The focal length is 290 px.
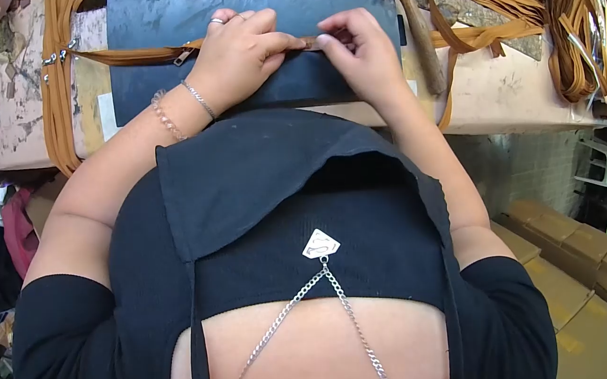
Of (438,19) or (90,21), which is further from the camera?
(438,19)

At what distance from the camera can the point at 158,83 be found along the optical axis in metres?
0.319

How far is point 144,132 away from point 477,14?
1.837 feet

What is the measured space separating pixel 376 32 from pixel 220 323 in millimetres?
307

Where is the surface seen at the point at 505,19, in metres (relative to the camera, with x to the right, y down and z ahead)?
(0.412, -0.326, 0.399)

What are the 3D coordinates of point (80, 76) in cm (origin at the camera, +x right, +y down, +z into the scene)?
(-32.1, -15.6, 30.2)

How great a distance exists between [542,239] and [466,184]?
154.9 centimetres

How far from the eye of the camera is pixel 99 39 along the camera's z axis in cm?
29.1

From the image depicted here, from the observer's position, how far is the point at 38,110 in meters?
0.295

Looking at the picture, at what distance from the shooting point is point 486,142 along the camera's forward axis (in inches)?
56.02

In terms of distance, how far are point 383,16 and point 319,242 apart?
0.325 metres

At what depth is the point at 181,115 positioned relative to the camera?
277 mm

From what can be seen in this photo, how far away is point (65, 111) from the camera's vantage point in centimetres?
30.7

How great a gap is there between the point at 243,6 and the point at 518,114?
57.9cm

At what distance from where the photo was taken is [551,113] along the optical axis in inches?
20.15

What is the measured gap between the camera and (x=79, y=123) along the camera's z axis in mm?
323

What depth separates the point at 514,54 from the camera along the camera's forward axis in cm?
43.2

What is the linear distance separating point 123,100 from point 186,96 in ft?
0.373

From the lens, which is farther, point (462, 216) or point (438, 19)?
point (438, 19)

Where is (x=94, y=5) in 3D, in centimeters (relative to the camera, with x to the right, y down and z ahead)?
(-30.0, -25.8, 27.0)
